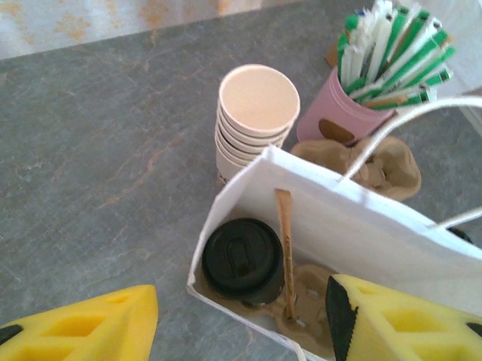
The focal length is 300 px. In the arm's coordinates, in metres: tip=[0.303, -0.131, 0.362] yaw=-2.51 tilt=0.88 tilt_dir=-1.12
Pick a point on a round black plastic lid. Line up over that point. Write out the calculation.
Round black plastic lid: pixel (243, 252)
Where the gripper would land: (189, 305)
Error right in the image ≈ 0.047 m
Error up in the image ≈ 0.050 m
Image right, in the arm's axes = (cos(yaw), sin(yaw)) = (cos(-2.51), sin(-2.51)) = (-0.807, -0.590)
Image up, in the arm's axes = (-sin(yaw), cos(yaw)) = (0.590, -0.807)
Move = error right × image right + error up × image up = 0.047 × (-0.807, -0.590) + 0.050 × (0.590, -0.807) = (-0.008, -0.068) m
Goal = tip + move = (0.303, -0.131) + (-0.008, -0.068) = (0.295, -0.199) m
Length of the move = √((-0.008)² + (-0.068)²) = 0.068 m
Lined up before moving (within 0.02 m)? 0.068 ≥ 0.02, so no
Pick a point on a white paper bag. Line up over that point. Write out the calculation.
White paper bag: pixel (352, 231)
Where the gripper would land: (189, 305)
Error right in the image ≈ 0.140 m
Error up in the image ≈ 0.062 m
Image right, in the arm's axes = (cos(yaw), sin(yaw)) = (cos(-2.51), sin(-2.51)) = (-0.807, -0.590)
Image up, in the arm's axes = (-sin(yaw), cos(yaw)) = (0.590, -0.807)
Move = error right × image right + error up × image up = 0.140 × (-0.807, -0.590) + 0.062 × (0.590, -0.807) = (-0.076, -0.133) m
Goal = tip + move = (0.303, -0.131) + (-0.076, -0.133) = (0.227, -0.264) m
Length of the move = √((-0.076)² + (-0.133)²) = 0.153 m
Lined up before moving (within 0.02 m)? 0.153 ≥ 0.02, so no
